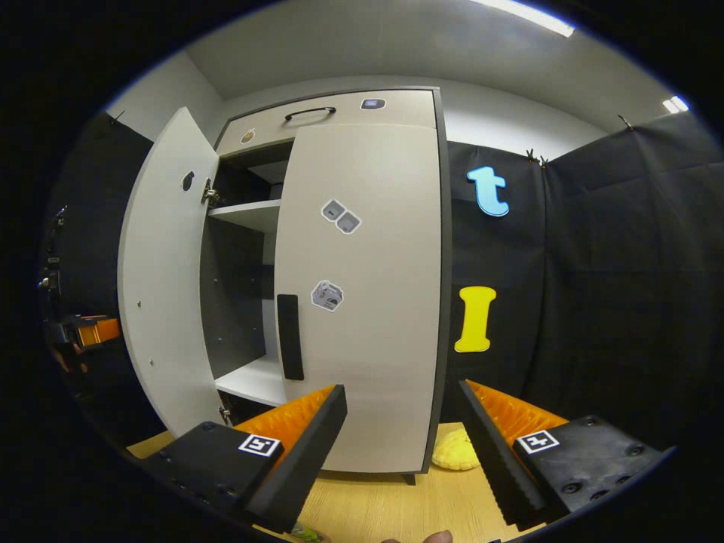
Which of point column 490, row 341 and point column 381, row 256 is at the front, depth-wise? Format: JSON
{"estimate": "point column 381, row 256"}
Kindly provide the distance between the cabinet seen at column 335, row 286 and point column 436, row 305. Use centimeters. Format: JSON
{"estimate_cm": 15.6}
the depth at the cabinet seen at column 335, row 286? Use centimeters. Format: JSON
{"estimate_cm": 36.4}
Tell me: point column 504, row 139 or point column 436, row 305, which is nearer the camera? Format: JSON
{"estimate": "point column 436, row 305"}
How far apart, point to point, are point column 381, row 256 and point column 490, row 341? Use centimeters. Format: JSON
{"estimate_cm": 81.7}
